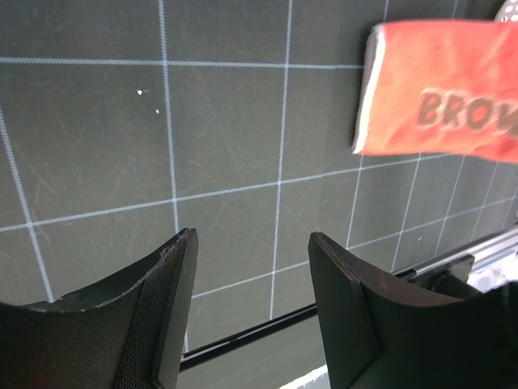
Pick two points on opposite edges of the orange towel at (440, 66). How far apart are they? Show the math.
Physical size ≈ 13.0 cm
Endpoints: (436, 151), (443, 21)
Size in the image = sqrt((443 - 436)^2 + (151 - 21)^2) = 130 px
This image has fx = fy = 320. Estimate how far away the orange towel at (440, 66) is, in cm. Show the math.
Depth = focal length * physical size / size in the image = 320 * 13.0 / 130 = 32.0 cm
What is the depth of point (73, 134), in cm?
21.7
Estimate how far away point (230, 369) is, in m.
0.38
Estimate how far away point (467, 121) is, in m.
0.33
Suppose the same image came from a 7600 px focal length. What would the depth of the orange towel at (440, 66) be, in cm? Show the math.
Depth = focal length * physical size / size in the image = 7600 * 13.0 / 130 = 760.0 cm
